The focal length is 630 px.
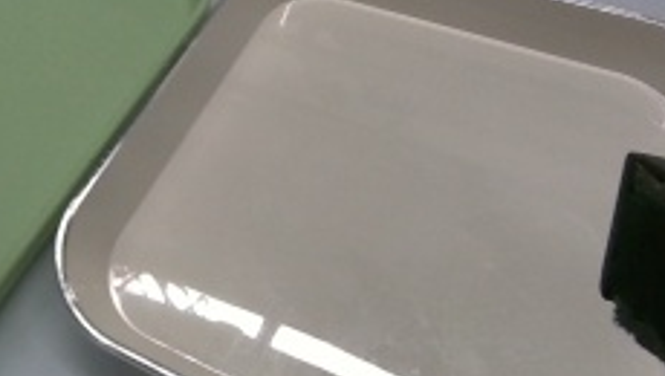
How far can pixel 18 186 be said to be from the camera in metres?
0.174

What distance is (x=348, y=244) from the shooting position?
172 millimetres

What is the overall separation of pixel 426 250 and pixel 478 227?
0.016 m

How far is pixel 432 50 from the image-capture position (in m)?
0.211

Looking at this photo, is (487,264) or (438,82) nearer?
(487,264)

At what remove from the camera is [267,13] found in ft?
0.702

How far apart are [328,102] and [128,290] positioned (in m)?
0.083

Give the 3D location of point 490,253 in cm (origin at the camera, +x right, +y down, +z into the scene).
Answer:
(4.0, 1.7, 17.4)

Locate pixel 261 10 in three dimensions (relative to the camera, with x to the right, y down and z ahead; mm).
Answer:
(-24, -61, 212)

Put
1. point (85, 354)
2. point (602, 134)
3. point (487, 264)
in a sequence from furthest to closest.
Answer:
point (602, 134), point (487, 264), point (85, 354)

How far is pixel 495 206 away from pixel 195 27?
106mm

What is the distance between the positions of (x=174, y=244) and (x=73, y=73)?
0.243 feet

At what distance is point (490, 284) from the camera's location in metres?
0.169

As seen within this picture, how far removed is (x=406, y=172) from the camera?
0.186 metres

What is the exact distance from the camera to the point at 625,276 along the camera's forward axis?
92mm

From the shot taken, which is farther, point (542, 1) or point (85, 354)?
point (542, 1)

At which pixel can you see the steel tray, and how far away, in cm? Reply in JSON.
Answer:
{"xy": [438, 224], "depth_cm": 17.8}

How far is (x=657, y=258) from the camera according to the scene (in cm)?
8.7
